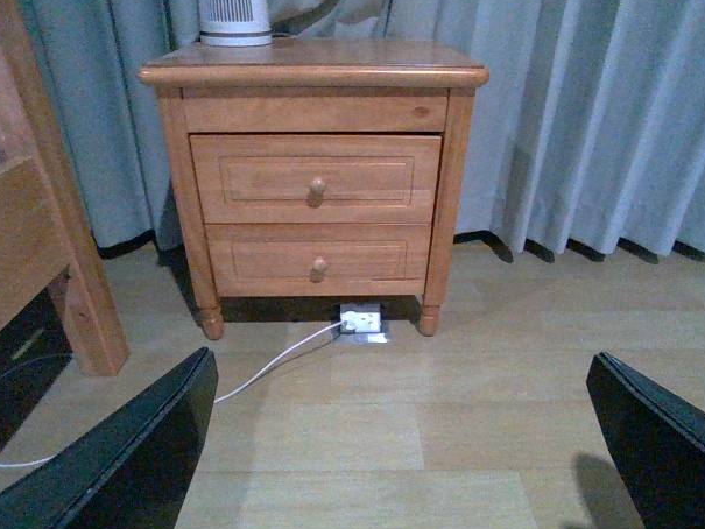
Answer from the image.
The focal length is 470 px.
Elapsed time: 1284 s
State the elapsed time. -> 1284 s
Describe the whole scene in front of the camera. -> A wooden piece of furniture with two knobbed drawers stands on a pale wood-look floor in front of blue-grey curtains. A white object with vertical slots sits on top of it, and a white cord runs across the floor to an outlet box underneath. Part of another wooden piece of furniture is at the left, and two dark gripper fingers show at the lower edges.
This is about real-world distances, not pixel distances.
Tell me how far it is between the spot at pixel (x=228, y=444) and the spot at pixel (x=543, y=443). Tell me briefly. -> Just about 0.464m.
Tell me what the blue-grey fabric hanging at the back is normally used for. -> Covering a window
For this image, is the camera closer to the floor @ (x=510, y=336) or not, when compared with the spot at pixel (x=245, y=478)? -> No
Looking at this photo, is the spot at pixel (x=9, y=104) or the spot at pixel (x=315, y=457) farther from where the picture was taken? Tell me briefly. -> The spot at pixel (x=315, y=457), by depth.
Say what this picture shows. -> A wooden nightstand in front of curtains, seen from between two dark gripper fingers.
